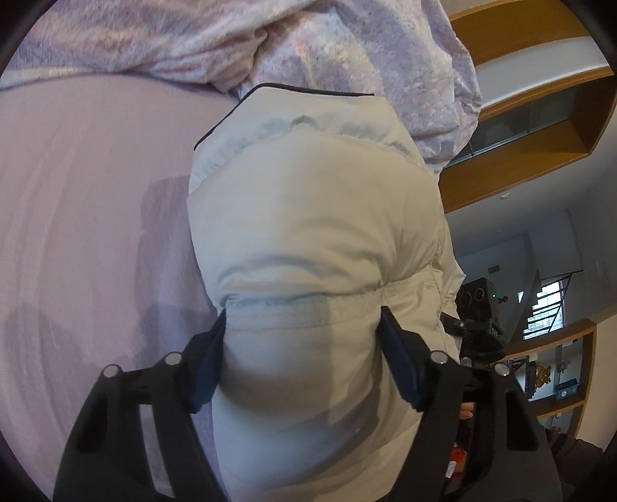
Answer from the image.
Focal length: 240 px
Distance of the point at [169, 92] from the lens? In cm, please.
About 17.3 centimeters

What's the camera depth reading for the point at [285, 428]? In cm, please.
About 8.3 centimeters

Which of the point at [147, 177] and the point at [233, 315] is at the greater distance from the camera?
The point at [147, 177]

